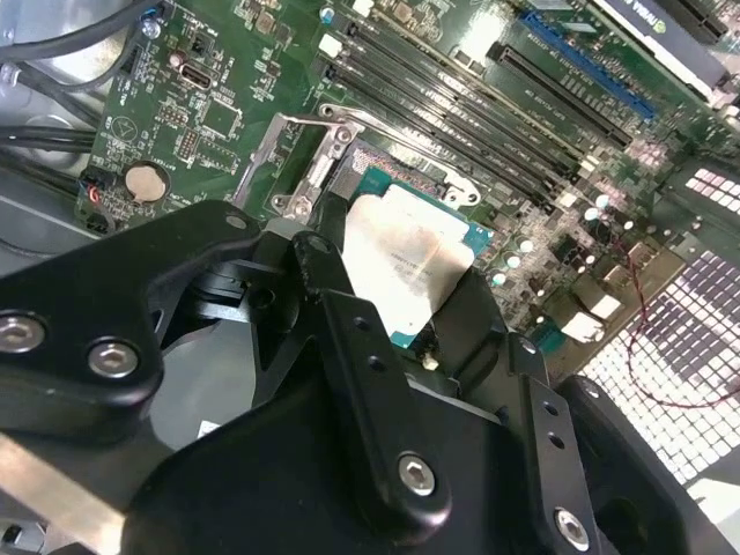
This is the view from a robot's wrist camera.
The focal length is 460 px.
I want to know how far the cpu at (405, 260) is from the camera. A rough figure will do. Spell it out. One hundred forty-four millimetres
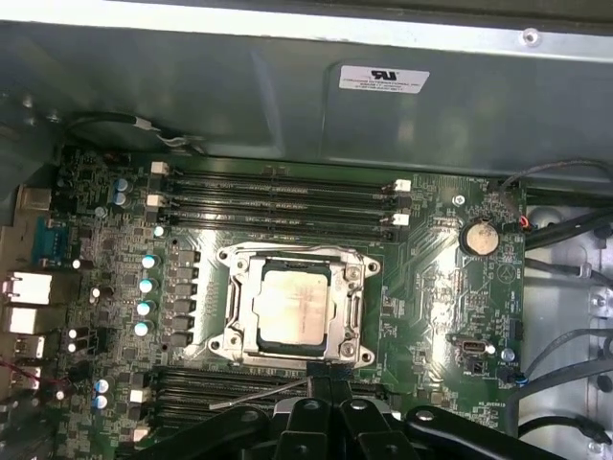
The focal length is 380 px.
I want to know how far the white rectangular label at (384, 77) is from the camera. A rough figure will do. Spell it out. One hundred thirty-four millimetres
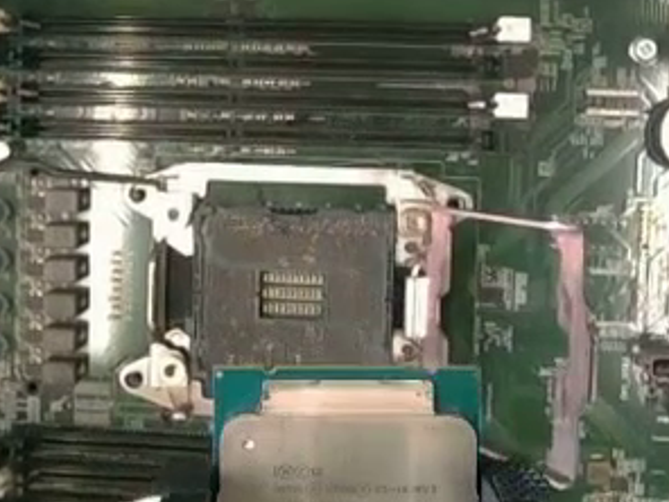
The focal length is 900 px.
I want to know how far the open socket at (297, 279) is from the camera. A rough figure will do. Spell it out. Two hundred sixty-eight millimetres
